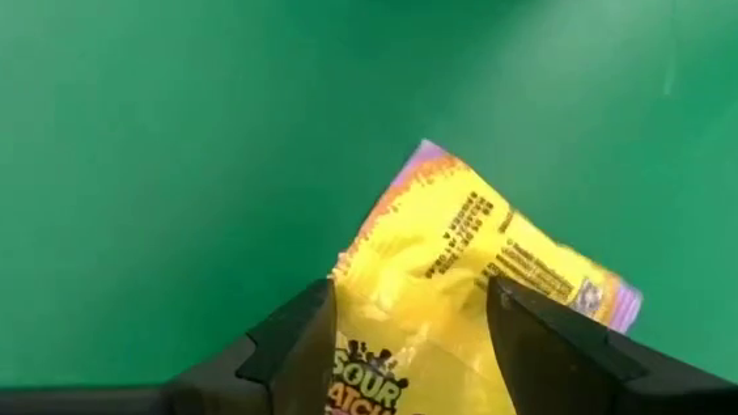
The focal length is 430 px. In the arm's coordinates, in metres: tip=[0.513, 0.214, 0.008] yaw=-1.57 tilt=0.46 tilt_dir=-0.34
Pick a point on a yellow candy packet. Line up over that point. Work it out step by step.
Yellow candy packet: at (475, 322)
Going straight down, the gripper lands at: (409, 301)
Offset right in the picture ≈ 0.016 m
Offset up in the picture ≈ -0.005 m
Picture right, in the arm's axes = (cos(yaw), sin(yaw)) = (cos(-1.57), sin(-1.57)) = (0.001, -1.000)
Picture up, in the arm's axes = (-sin(yaw), cos(yaw)) = (1.000, 0.001)
Move = offset right × picture right + offset up × picture up = 0.016 × (0.001, -1.000) + (-0.005) × (1.000, 0.001) = (-0.005, -0.016) m
New position = tip + move = (0.513, 0.214) + (-0.005, -0.016) = (0.508, 0.198) m
Length of the move = √((-0.005)² + (-0.016)²) = 0.017 m
Lined up before the move (within 0.02 m)? 0.017 < 0.02, so yes
